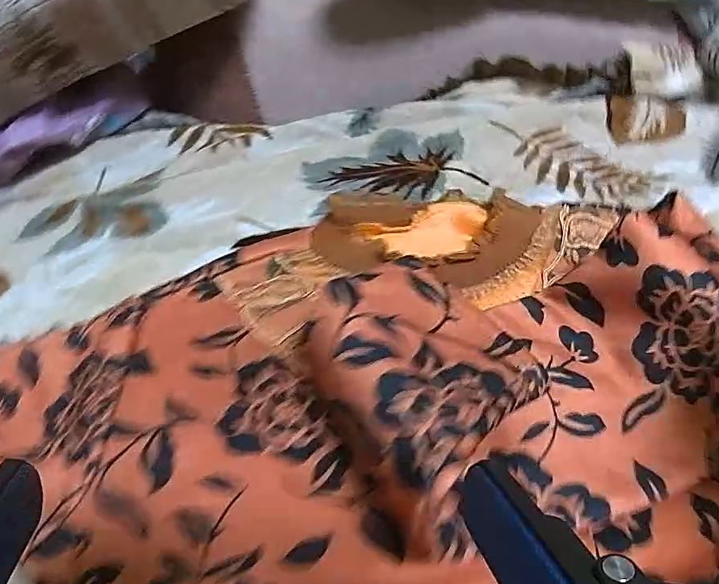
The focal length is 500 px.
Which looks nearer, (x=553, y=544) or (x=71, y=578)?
(x=553, y=544)

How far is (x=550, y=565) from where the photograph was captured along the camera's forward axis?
0.073 meters

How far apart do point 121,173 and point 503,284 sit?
0.378m

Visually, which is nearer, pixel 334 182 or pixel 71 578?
pixel 71 578

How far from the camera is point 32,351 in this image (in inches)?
10.88

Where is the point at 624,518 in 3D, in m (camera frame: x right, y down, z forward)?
(0.131, 0.101, 0.193)

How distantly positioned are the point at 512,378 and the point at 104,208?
1.227 ft

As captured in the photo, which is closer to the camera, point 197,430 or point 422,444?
point 422,444

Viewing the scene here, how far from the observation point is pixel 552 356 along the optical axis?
257 mm

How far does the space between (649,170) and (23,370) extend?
557 mm

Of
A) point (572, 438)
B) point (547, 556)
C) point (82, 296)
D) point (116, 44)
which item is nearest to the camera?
point (547, 556)

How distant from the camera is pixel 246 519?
0.206m

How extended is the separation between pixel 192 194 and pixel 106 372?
0.681 feet

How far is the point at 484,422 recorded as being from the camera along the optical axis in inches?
8.78

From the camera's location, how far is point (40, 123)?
402mm

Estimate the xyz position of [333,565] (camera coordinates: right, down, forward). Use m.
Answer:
(-0.007, 0.116, 0.191)

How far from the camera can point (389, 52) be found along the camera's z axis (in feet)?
1.677

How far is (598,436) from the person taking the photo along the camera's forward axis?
22.2cm

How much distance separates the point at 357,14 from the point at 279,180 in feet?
0.764

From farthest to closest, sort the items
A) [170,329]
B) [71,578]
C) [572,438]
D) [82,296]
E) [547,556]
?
[82,296]
[170,329]
[572,438]
[71,578]
[547,556]

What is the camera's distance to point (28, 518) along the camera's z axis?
0.264 ft

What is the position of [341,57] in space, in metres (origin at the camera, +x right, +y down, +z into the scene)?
(-0.010, -0.258, 0.508)

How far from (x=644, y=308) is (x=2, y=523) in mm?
302
